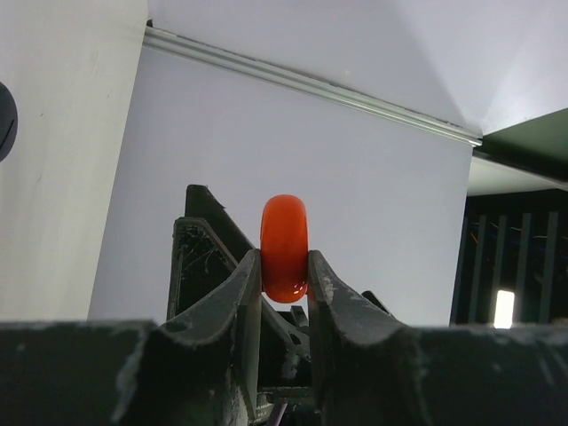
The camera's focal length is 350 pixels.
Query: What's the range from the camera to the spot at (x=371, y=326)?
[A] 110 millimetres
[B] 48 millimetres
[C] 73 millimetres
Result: [C]
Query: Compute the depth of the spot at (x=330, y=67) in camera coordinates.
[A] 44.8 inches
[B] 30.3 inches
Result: [B]
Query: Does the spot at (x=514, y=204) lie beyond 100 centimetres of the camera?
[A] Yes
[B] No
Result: [A]
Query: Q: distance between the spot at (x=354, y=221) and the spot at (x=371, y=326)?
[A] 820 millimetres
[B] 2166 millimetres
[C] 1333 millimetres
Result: [A]
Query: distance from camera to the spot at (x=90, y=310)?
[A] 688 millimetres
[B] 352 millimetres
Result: [A]
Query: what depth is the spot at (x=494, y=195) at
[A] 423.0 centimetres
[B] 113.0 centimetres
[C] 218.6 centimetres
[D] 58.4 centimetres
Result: [C]
